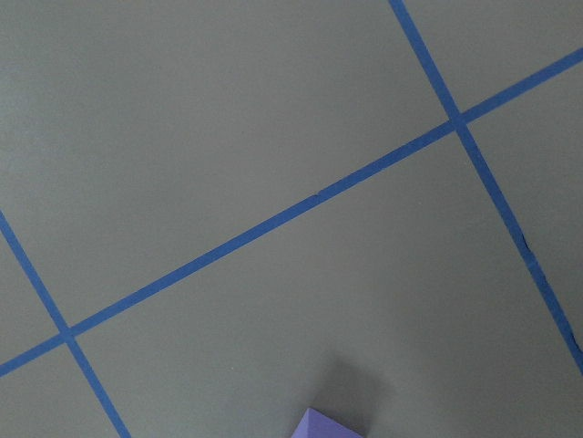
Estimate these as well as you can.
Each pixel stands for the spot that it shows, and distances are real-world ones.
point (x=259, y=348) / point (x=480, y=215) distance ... 228 mm
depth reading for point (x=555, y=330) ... 366 mm
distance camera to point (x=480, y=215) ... 361 mm
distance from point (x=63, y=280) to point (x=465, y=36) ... 415 mm
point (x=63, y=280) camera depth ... 395 mm
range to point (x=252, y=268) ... 381 mm
